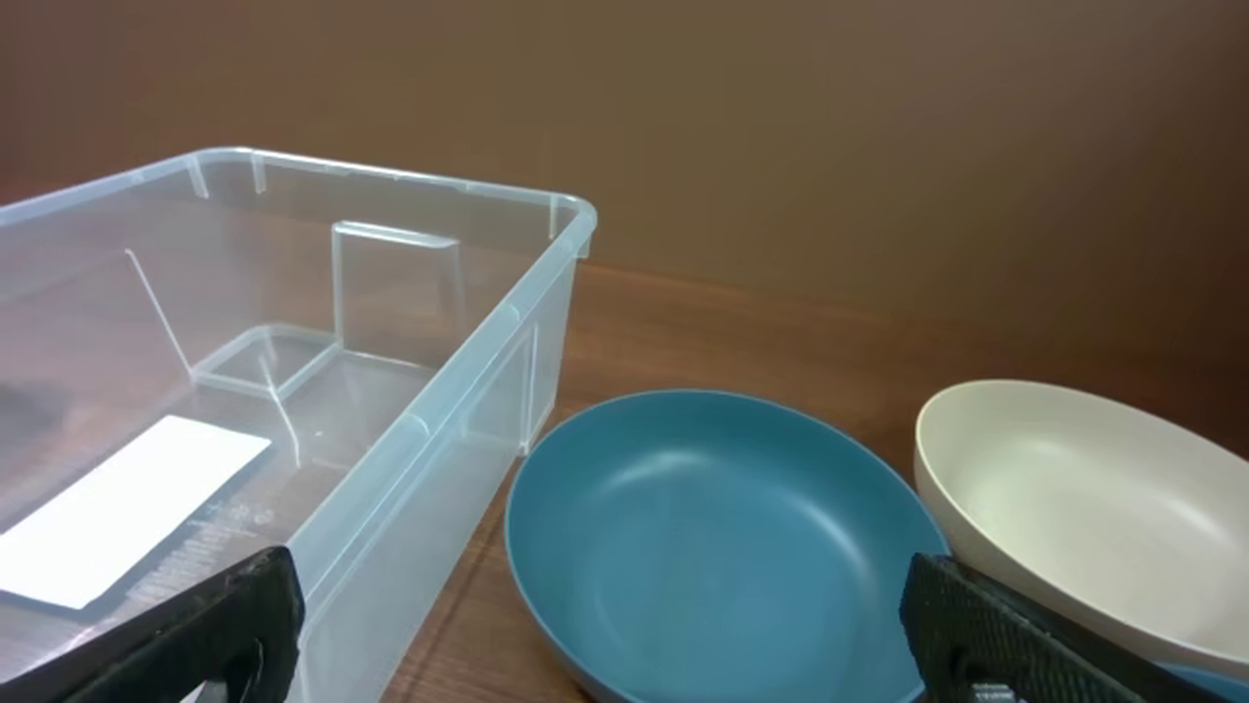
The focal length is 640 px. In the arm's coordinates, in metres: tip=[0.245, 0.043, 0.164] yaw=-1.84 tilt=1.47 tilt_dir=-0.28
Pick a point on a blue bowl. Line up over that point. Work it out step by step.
Blue bowl: pixel (725, 537)
Going straight down, the gripper lands: below the picture
Error right in the picture ~ 0.071 m
Error up in the picture ~ 0.175 m
Picture right, in the arm's axes = (cos(yaw), sin(yaw)) = (cos(-1.84), sin(-1.84)) = (-0.266, -0.964)
Picture up, in the arm's axes = (-sin(yaw), cos(yaw)) = (0.964, -0.266)
Move = error right * picture right + error up * picture up = 0.071 * (-0.266, -0.964) + 0.175 * (0.964, -0.266) = (0.150, -0.115) m
Target = tip + move = (0.245, 0.043) + (0.150, -0.115) = (0.395, -0.072) m
Distance to move = sqrt(0.150**2 + (-0.115)**2) = 0.189 m
Lined up already (within 0.02 m)? 0.189 >= 0.02, so no
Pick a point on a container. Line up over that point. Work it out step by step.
Container: pixel (451, 391)
Going straight down, the gripper lands: below the picture
Error right in the picture ~ -0.051 m
Error up in the picture ~ 0.107 m
Picture right, in the arm's axes = (cos(yaw), sin(yaw)) = (cos(-1.84), sin(-1.84)) = (-0.266, -0.964)
Picture up, in the arm's axes = (-sin(yaw), cos(yaw)) = (0.964, -0.266)
Move = error right * picture right + error up * picture up = -0.051 * (-0.266, -0.964) + 0.107 * (0.964, -0.266) = (0.117, 0.021) m
Target = tip + move = (0.245, 0.043) + (0.117, 0.021) = (0.362, 0.064) m
Distance to move = sqrt(0.117**2 + 0.021**2) = 0.119 m
Lined up already (within 0.02 m)? 0.119 >= 0.02, so no
